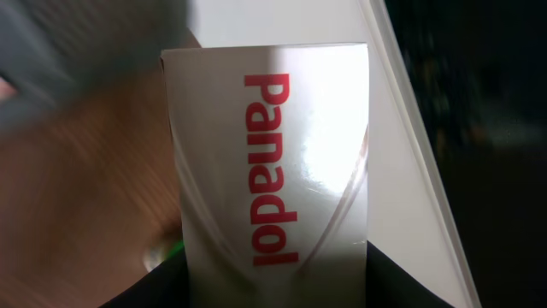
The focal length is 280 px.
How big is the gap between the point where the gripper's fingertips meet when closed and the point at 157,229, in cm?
46.9

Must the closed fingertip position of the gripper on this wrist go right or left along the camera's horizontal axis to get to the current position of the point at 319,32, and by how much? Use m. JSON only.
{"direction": "right", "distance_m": 0.083}

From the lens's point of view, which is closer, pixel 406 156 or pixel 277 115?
pixel 277 115

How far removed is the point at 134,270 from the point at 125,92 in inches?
12.09

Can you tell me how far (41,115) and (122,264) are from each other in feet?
0.843

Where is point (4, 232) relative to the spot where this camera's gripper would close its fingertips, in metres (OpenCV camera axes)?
(-0.341, 0.064, 0.252)

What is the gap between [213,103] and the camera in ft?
0.218

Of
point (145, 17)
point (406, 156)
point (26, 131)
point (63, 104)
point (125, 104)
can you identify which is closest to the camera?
point (26, 131)

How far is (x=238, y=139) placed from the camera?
0.067 metres

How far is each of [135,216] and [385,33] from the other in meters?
0.538

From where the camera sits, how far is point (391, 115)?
1.889 feet

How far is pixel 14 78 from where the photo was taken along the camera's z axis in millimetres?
373

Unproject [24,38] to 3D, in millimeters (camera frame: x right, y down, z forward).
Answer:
(-351, -161, 384)

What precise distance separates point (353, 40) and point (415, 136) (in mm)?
250

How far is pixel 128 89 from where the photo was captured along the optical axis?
19.53 inches

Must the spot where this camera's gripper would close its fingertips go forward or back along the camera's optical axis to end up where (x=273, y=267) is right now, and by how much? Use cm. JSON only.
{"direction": "back", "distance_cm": 2.5}

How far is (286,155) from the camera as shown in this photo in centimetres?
6.8

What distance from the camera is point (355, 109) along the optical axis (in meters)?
0.071

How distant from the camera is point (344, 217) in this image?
7.3 centimetres

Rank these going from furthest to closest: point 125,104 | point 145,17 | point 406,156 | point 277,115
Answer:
point 406,156 > point 145,17 > point 125,104 > point 277,115

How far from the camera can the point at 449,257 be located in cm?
77.8

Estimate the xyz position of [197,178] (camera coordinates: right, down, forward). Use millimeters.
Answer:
(-20, 6, 69)

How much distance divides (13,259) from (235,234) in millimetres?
443

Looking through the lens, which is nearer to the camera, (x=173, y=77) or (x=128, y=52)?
(x=173, y=77)

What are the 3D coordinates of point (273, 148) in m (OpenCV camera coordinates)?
(0.000, -0.001, 0.067)

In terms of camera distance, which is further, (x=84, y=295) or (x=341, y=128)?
(x=84, y=295)

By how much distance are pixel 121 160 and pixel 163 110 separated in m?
0.128
